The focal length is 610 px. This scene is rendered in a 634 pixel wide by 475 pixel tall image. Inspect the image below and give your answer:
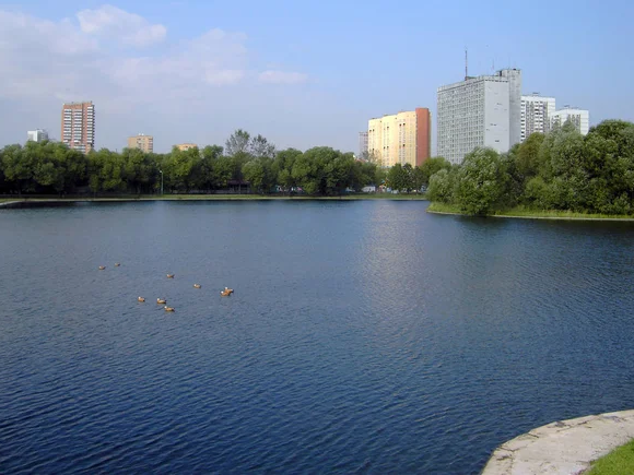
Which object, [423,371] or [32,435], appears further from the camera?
[423,371]

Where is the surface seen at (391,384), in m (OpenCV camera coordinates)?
(1.94, 3.83, 15.84)

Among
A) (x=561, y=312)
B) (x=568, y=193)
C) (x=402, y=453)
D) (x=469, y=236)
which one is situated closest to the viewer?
(x=402, y=453)

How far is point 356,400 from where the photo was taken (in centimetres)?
1482

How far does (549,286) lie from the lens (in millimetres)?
29697

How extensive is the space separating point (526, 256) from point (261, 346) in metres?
26.8

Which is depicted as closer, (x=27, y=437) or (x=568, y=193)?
(x=27, y=437)

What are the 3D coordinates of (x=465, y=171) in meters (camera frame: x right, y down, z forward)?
(19.05, -8.44, 78.57)

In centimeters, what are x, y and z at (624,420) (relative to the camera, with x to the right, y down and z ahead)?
(614, 367, 1220)

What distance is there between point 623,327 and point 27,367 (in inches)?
772

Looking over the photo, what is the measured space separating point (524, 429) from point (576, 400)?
8.19 ft

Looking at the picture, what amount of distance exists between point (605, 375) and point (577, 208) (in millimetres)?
60050

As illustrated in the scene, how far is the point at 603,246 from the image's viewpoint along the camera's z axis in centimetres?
4561

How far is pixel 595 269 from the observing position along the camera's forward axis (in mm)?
35058

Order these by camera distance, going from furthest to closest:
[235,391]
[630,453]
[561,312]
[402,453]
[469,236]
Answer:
[469,236], [561,312], [235,391], [402,453], [630,453]

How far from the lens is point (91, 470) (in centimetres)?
1141

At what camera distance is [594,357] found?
59.8 ft

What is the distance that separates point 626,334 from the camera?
68.3 ft

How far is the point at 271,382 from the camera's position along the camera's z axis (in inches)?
629

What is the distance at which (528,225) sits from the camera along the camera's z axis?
6458cm

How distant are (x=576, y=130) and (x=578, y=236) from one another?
27.1 meters

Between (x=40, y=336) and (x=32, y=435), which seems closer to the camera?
(x=32, y=435)

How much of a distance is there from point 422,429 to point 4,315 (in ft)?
55.4
